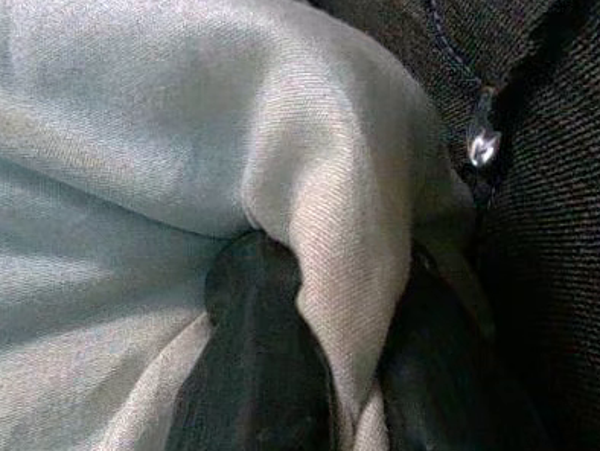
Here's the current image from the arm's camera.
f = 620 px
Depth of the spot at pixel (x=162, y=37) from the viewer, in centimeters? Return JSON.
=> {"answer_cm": 7.1}
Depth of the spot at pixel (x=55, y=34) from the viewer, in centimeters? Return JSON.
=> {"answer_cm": 7.4}
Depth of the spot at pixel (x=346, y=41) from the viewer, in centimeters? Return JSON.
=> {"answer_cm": 7.2}
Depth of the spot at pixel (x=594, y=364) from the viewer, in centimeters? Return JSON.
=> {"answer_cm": 8.4}
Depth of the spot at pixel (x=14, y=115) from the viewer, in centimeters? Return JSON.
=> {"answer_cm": 7.8}
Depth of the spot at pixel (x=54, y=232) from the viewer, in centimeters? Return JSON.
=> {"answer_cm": 8.6}
